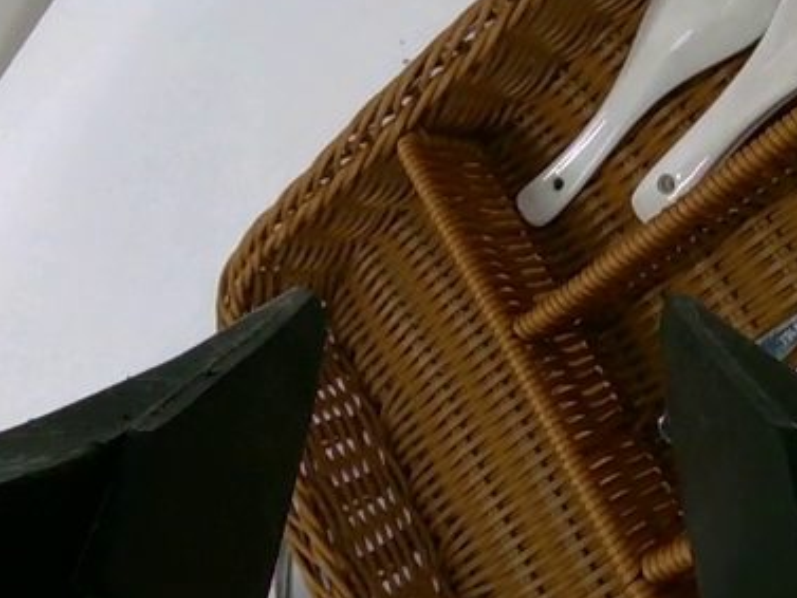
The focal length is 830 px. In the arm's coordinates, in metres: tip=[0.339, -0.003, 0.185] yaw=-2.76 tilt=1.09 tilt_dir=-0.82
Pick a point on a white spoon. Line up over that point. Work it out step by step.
White spoon: at (715, 1)
Where the gripper would land: (777, 302)
Error right in the image: about -0.009 m
Error up in the image: about 0.101 m
Image right, in the arm's axes = (cos(yaw), sin(yaw)) = (cos(-2.76), sin(-2.76)) = (-0.928, -0.372)
Image up, in the arm's axes = (-sin(yaw), cos(yaw)) = (0.372, -0.928)
Move = error right * image right + error up * image up = -0.009 * (-0.928, -0.372) + 0.101 * (0.372, -0.928) = (0.046, -0.090) m
Target = tip + move = (0.339, -0.003) + (0.046, -0.090) = (0.385, -0.093) m
Length of the move = sqrt(0.046^2 + (-0.090)^2) = 0.101 m
Lined up to begin with (within 0.02 m)? 0.101 >= 0.02, so no
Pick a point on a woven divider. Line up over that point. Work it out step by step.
Woven divider: at (489, 544)
Where the gripper would land: (777, 302)
Error right in the image: about -0.118 m
Error up in the image: about -0.098 m
Image right, in the arm's axes = (cos(yaw), sin(yaw)) = (cos(-2.76), sin(-2.76)) = (-0.928, -0.372)
Image up, in the arm's axes = (-sin(yaw), cos(yaw)) = (0.372, -0.928)
Move = error right * image right + error up * image up = -0.118 * (-0.928, -0.372) + (-0.098) * (0.372, -0.928) = (0.073, 0.135) m
Target = tip + move = (0.339, -0.003) + (0.073, 0.135) = (0.412, 0.132) m
Length of the move = sqrt(0.073^2 + 0.135^2) = 0.153 m
Lined up to begin with (within 0.02 m)? 0.153 >= 0.02, so no
